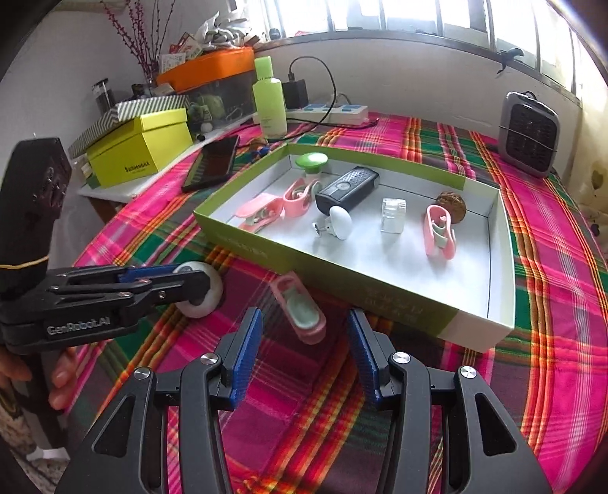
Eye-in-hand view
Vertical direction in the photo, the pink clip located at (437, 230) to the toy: down.
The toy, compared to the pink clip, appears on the left side in the image.
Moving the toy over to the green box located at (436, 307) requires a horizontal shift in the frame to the right.
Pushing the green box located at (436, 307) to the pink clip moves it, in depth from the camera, farther
